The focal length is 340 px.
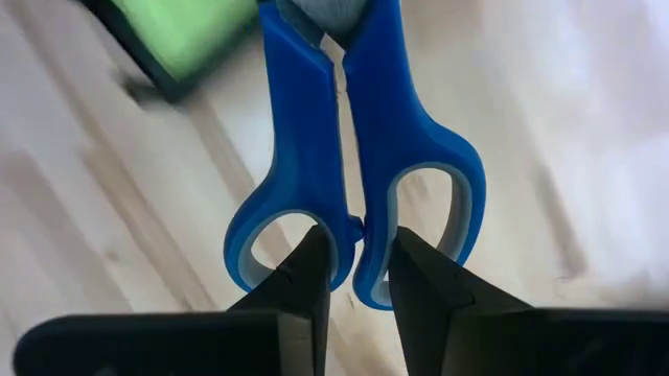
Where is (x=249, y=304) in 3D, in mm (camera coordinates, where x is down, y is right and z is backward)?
(21, -15, -61)

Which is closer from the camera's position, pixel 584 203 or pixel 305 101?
pixel 305 101

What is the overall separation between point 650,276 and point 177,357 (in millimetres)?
302

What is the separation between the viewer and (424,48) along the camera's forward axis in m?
0.20

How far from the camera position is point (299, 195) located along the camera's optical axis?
86 millimetres

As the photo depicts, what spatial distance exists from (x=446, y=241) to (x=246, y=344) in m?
0.08

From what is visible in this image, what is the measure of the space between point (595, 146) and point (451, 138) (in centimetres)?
18.9

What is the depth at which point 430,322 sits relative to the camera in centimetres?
7.4

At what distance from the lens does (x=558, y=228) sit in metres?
0.22

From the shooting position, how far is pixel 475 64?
20.6 cm

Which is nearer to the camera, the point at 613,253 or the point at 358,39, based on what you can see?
the point at 358,39

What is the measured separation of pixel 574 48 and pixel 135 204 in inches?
11.73

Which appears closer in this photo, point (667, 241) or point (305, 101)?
point (305, 101)

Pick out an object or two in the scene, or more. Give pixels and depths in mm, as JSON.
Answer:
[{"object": "blue handles", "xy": [389, 130], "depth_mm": 78}]

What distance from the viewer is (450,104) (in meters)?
0.21

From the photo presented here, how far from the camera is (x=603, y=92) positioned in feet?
0.67

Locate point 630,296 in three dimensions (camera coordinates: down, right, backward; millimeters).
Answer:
(76, 203, -229)

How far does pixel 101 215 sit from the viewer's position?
9.31 inches
